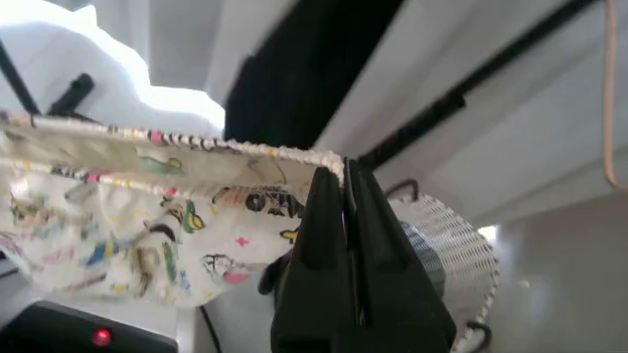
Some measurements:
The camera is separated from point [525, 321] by 114.0 centimetres.
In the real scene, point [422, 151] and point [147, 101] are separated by 85.0 centimetres, point to point.
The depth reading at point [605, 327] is 94.2 centimetres.
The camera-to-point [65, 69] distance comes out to 93.2 centimetres.
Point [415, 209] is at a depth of 78.4 centimetres.
